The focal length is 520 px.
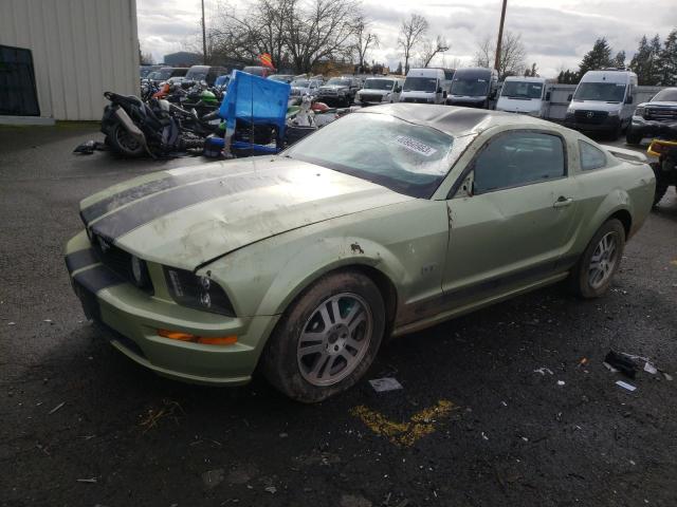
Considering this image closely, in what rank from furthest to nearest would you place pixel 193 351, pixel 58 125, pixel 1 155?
pixel 58 125
pixel 1 155
pixel 193 351

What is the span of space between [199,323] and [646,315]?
3.65 metres

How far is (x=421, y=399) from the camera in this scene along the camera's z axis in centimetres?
289

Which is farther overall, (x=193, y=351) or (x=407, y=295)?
(x=407, y=295)

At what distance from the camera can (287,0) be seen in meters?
43.3

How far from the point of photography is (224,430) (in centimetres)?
251

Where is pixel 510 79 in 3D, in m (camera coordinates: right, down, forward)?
(7.04, -7.12, 21.45)

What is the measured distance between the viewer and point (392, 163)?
3316 mm

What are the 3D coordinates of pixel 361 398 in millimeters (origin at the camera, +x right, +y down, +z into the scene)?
(124, 795, 2863)

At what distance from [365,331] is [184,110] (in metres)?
10.3

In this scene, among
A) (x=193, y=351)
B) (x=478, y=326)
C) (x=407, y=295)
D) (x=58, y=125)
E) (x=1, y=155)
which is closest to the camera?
(x=193, y=351)

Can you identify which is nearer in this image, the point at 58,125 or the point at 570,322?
the point at 570,322

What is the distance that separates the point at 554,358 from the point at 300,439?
188 cm

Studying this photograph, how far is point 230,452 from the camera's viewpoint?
237 centimetres

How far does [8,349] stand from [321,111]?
33.1 ft

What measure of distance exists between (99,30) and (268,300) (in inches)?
546

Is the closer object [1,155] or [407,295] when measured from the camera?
[407,295]

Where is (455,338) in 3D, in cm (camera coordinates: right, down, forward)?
(81, 59, 363)

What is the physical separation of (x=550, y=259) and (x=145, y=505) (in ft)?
9.83

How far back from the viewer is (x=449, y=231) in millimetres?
2990

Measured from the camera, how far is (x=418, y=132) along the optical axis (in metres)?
3.51

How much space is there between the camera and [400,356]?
3338 millimetres

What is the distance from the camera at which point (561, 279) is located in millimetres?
4090
